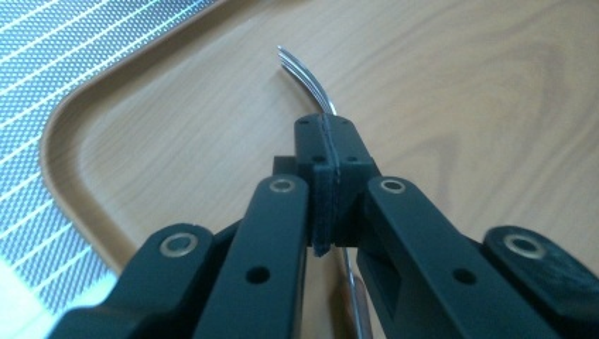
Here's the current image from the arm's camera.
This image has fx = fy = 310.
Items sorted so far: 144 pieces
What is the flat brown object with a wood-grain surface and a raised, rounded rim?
A wooden tray
What distance is the wooden tray at pixel column 451, row 91 from the camera at (cm)? Answer in JSON.
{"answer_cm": 16.3}
Estimate the real-world distance between the wooden tray at pixel column 451, row 91 and the fork at pixel column 311, row 81. Give it in cm. Answer in JSON.
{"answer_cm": 7.8}
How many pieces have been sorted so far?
144 pieces
Estimate the distance between the camera and the spot at pixel column 24, row 96. Give it in cm. Answer in JSON.
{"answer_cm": 13.1}
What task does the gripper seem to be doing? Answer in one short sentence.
It is picking up or putting down a fork on a tray.
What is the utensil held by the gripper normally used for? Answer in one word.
Eating
